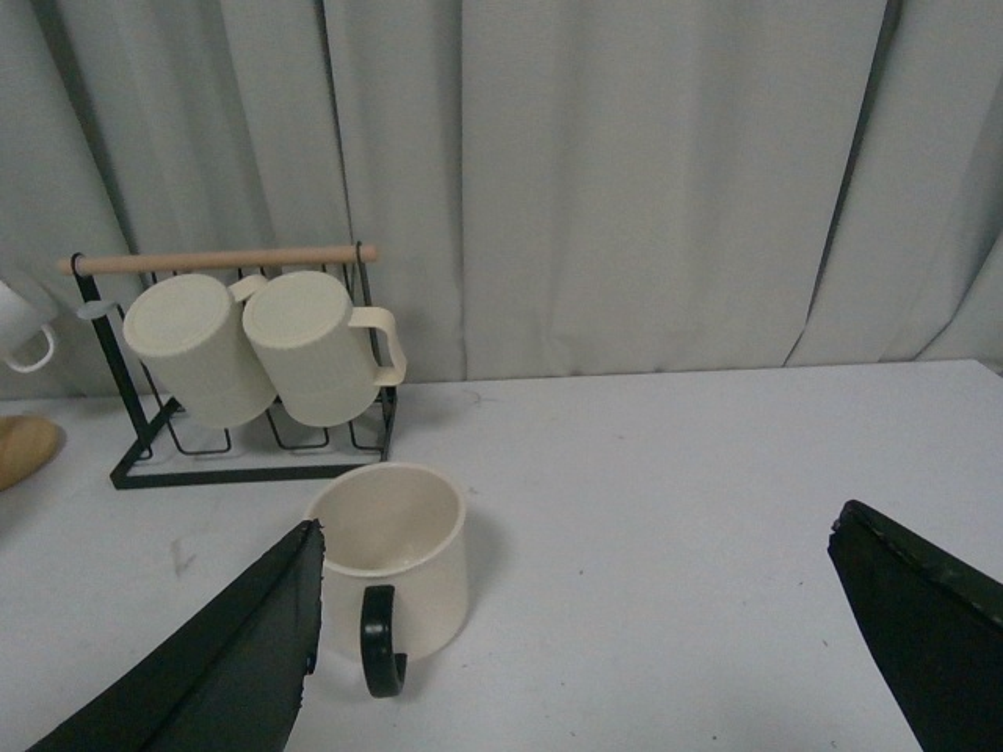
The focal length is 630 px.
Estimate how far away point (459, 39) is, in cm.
47.3
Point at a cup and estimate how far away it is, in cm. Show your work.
Pixel: (392, 517)
Edge pixels: (377, 464), (413, 659)
Size in pixels = sqrt((413 - 377)^2 + (659 - 464)^2) = 198 px
Actual size: about 12.0 cm
Distance = focal length * actual size / size in pixels = 630 * 12.0 / 198 = 38.2 cm
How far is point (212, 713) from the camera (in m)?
0.068
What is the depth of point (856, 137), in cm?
51.5
